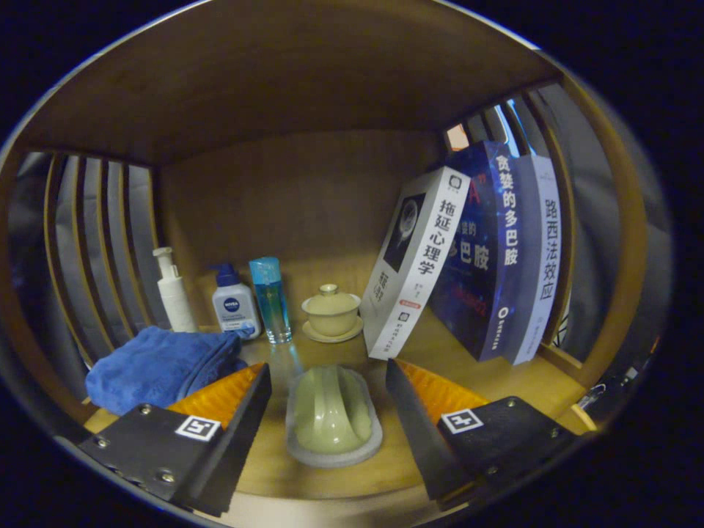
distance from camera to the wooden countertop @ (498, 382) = 19.1 cm.
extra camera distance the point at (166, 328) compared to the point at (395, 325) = 5.0 cm.
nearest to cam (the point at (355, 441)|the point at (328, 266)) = The point at (355, 441).
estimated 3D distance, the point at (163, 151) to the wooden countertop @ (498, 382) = 59.2 cm.
